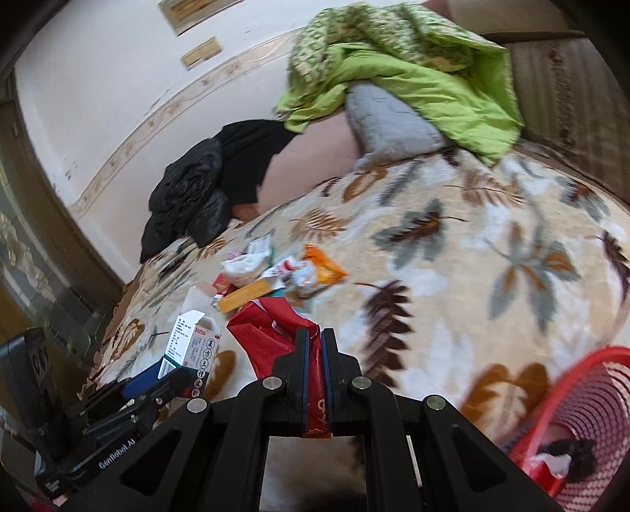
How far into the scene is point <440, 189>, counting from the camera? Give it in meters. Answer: Approximately 0.393 meters.
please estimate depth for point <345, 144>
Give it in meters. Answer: Approximately 0.661 meters.
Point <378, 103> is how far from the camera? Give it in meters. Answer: Approximately 0.522 meters.
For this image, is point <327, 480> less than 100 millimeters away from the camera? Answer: No.
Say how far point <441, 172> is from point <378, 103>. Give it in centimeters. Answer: Approximately 27.7 centimeters.
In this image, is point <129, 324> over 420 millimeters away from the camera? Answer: Yes.
